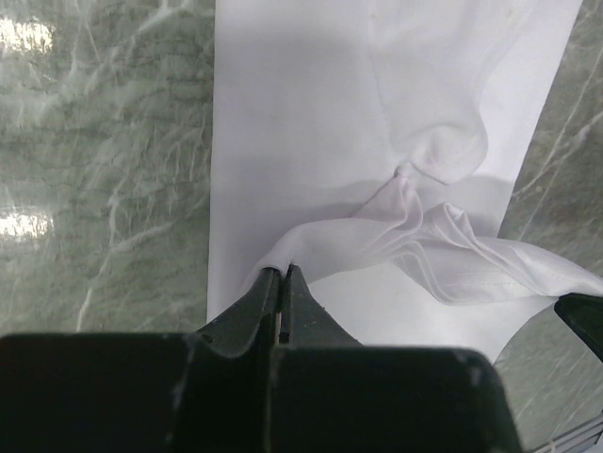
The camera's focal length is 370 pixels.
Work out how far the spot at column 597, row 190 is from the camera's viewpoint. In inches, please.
About 13.3 in.
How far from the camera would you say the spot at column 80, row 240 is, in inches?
Close to 6.3 in.
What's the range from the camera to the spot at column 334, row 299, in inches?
I'd estimate 9.1 in.
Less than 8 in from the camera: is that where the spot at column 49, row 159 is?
yep
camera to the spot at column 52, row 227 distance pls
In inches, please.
It's 6.1 in away.
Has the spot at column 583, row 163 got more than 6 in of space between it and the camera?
yep
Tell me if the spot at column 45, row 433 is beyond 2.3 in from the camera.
nope
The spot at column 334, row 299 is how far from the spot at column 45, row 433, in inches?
roughly 8.2 in
